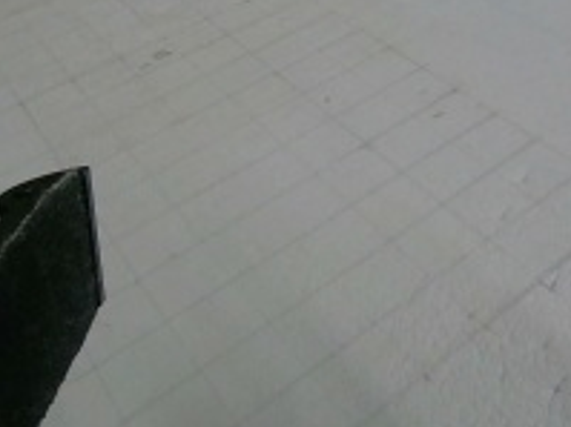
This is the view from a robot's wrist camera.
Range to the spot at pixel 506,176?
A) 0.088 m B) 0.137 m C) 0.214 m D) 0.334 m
C
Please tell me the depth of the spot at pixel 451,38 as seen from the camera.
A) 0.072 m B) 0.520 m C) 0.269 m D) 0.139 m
C
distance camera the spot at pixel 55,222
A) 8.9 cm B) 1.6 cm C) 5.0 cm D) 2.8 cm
A
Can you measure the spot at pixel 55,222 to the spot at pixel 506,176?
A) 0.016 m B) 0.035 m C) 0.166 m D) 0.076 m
C
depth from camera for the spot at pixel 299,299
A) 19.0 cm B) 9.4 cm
A
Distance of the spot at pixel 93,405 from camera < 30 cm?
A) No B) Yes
B
